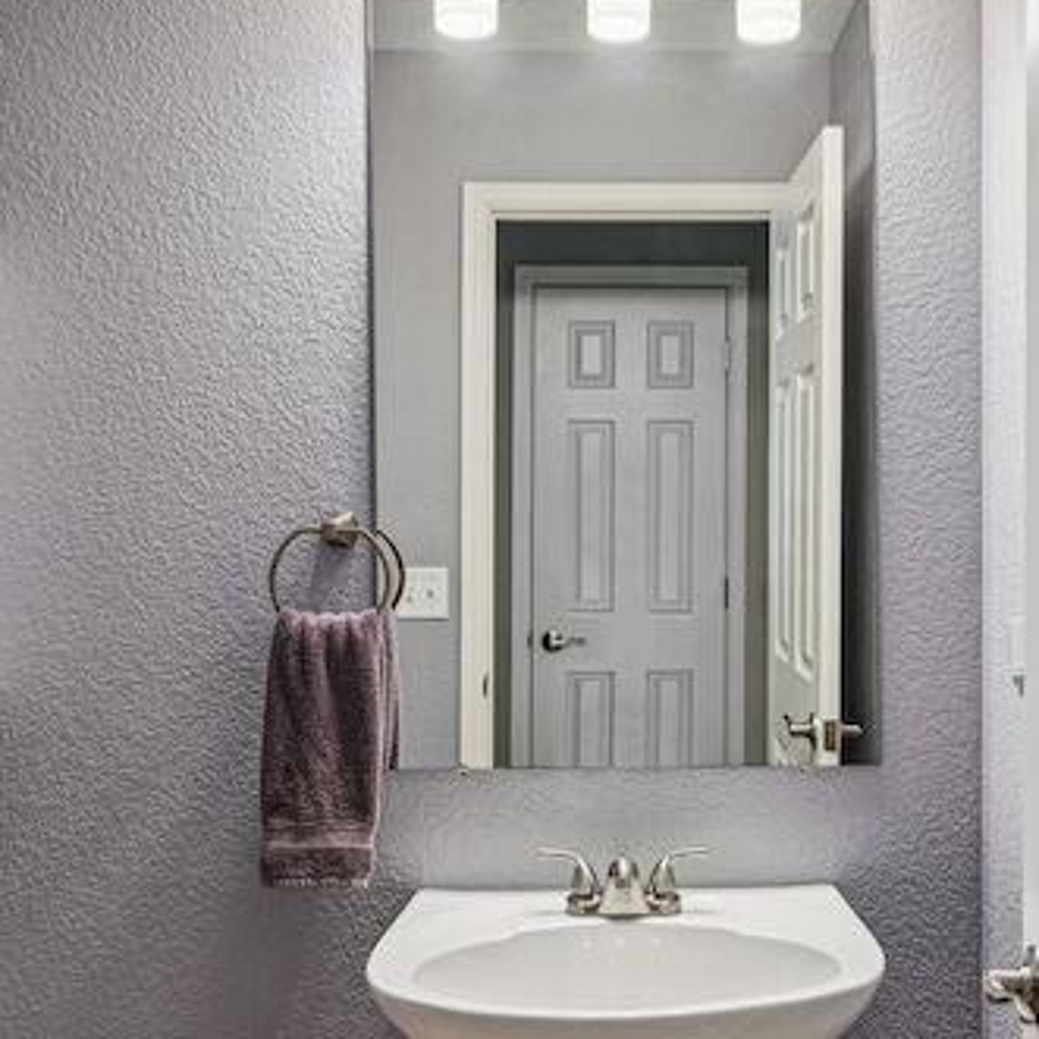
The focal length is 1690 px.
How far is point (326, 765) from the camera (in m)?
2.109
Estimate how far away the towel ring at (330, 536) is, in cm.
220.9
